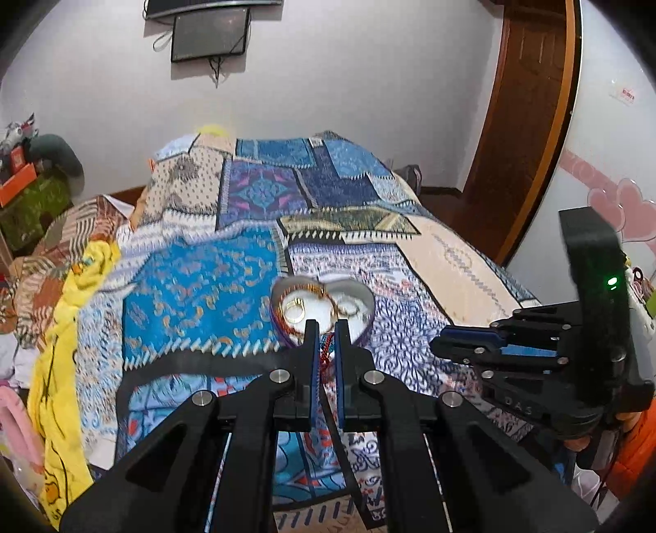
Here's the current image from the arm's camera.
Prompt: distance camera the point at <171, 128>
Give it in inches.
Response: 41.8

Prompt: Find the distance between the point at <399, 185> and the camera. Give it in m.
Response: 0.739

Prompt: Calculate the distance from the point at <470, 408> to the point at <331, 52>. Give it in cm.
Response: 162.4

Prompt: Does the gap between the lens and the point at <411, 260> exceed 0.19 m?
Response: Yes.

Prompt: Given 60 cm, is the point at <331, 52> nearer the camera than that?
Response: No.

